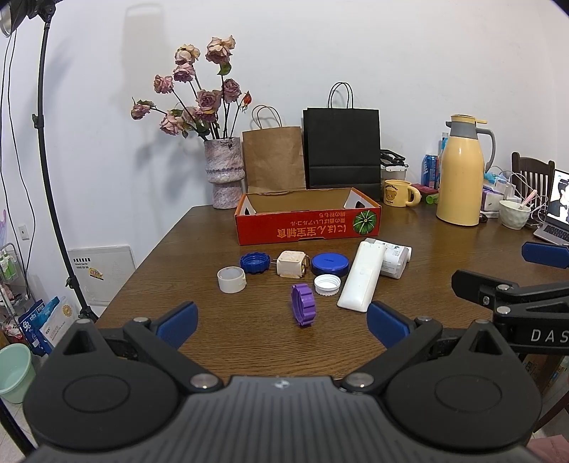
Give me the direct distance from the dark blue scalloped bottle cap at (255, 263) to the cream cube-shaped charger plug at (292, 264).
Approximately 8.0cm.

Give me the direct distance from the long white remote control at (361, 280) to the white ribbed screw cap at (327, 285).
Approximately 5.3cm.

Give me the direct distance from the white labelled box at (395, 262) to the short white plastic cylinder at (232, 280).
Approximately 26.8cm.

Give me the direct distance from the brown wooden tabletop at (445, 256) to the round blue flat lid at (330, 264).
Approximately 26.3cm.

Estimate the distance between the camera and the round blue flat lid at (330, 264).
Approximately 45.4cm.

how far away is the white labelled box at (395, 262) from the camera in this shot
Approximately 41.2cm.

